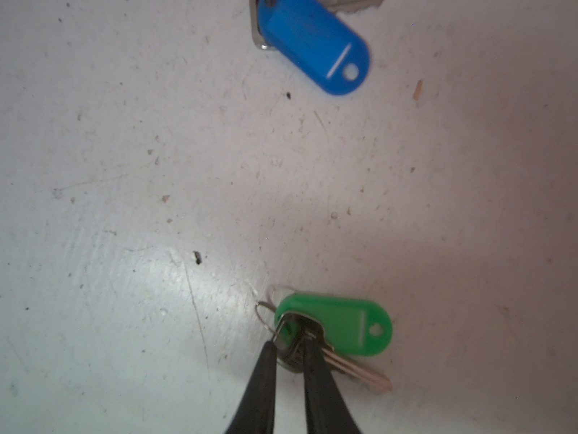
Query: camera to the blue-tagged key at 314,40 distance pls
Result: 9.1 centimeters
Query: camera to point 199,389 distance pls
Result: 11.4 centimeters
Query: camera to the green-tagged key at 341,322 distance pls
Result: 10.2 centimeters
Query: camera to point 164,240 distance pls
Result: 11.0 centimeters
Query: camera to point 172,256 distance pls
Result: 11.1 centimeters
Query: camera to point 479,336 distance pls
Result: 9.8 centimeters
